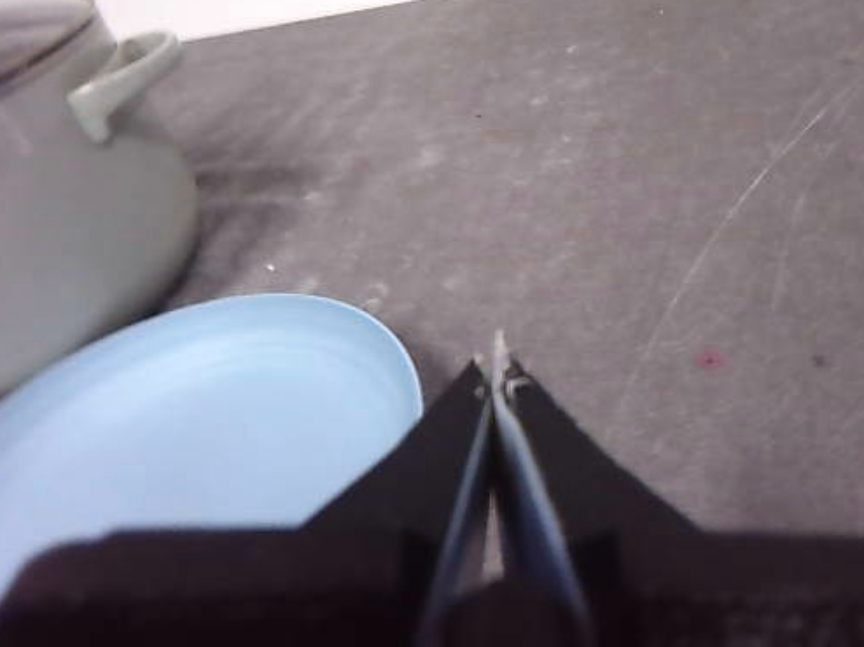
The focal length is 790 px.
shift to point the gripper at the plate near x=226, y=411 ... Left by 11 cm / down by 12 cm
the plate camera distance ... 32 cm
